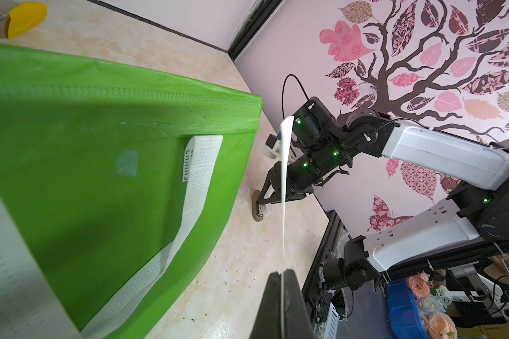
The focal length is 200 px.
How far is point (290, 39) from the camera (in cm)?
74.5
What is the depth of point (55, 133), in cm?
7.6
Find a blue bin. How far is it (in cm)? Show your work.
Location: (408, 331)
Opposite edges: (390, 327), (419, 317)
Apparent span = √((419 − 390)² + (327 − 317)²) = 31 px
Real span ≈ 10.1 cm
Depth = focal length × real span ÷ apparent span = 200 × 10.1 ÷ 31 = 65.2 cm
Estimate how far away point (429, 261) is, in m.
0.40
